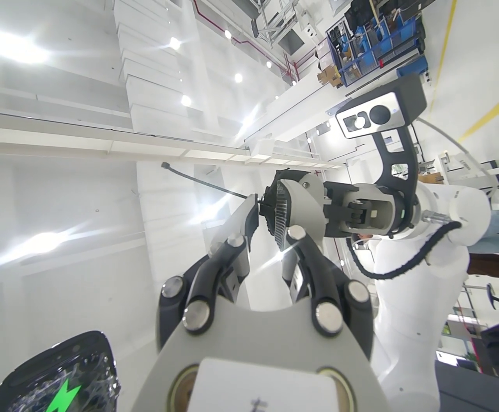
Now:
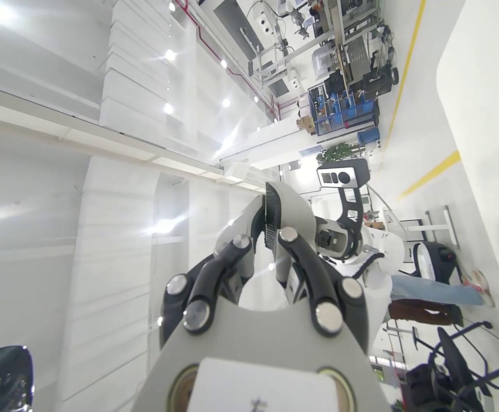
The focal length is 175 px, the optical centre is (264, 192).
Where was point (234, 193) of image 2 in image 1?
[265, 170]
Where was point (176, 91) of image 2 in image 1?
[189, 80]
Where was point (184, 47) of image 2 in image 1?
[186, 31]
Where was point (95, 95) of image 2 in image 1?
[124, 105]
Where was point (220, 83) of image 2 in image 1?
[228, 57]
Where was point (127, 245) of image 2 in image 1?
[183, 232]
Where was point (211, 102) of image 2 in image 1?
[223, 82]
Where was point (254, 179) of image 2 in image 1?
[281, 153]
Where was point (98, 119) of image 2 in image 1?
[132, 127]
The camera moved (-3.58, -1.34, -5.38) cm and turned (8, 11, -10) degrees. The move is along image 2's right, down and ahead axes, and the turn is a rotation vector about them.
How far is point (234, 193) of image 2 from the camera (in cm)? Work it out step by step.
In image 1: (265, 170)
Lens distortion: small
Without the rotation = (265, 170) rotated by (-8, -11, 10) degrees = (233, 192)
Parallax in x = 233 - 234 = -1 px, too small to triangulate
Depth by eye ~ 624.8 cm
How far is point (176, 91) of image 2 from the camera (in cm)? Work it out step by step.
In image 1: (189, 80)
Lens distortion: small
Without the rotation = (189, 80) rotated by (-8, -11, 10) degrees = (174, 90)
Parallax in x = 174 - 176 = -2 px, too small to triangulate
Depth by eye ~ 479.6 cm
